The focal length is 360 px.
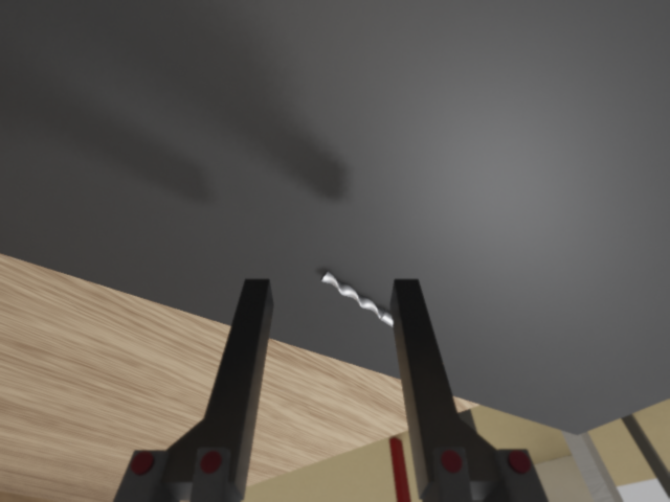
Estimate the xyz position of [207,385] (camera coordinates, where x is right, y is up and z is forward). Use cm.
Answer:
(-8.7, -9.2, 25.0)

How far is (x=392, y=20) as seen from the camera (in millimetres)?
107

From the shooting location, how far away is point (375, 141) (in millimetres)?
132

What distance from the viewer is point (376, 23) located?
4.24 inches

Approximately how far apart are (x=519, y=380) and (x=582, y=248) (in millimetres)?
123

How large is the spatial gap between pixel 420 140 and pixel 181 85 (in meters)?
0.083

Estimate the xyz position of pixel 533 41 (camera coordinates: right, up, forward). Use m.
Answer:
(0.061, 0.064, 0.112)

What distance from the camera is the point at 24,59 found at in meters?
0.112

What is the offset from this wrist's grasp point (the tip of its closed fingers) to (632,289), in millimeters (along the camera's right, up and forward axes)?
(157, -5, 61)

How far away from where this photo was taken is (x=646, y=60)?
0.116 m

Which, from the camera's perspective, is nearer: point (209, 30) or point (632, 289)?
point (209, 30)

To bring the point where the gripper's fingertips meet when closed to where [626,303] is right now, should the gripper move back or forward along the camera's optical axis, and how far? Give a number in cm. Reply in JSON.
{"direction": "forward", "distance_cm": 6.9}

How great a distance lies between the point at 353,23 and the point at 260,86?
0.035 meters

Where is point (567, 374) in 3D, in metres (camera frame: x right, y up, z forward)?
(0.159, -0.085, 0.248)

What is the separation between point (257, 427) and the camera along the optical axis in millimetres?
297

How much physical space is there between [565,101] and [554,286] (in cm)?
9.9

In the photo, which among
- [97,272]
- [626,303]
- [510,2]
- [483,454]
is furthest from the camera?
[626,303]

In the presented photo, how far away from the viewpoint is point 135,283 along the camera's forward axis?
18.0cm

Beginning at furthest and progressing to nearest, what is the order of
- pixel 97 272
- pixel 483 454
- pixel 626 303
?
pixel 626 303 > pixel 97 272 > pixel 483 454

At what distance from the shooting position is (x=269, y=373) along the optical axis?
24.2 centimetres

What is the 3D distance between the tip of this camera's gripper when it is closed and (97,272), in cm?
12.1

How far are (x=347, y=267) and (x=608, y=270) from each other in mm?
130

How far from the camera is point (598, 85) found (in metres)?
0.121

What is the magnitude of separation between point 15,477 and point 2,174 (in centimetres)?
39.2

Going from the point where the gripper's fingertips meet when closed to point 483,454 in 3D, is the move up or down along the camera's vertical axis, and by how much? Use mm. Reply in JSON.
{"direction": "down", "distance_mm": 32}

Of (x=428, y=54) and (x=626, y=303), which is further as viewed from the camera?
(x=626, y=303)

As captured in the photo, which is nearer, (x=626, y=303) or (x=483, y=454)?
(x=483, y=454)
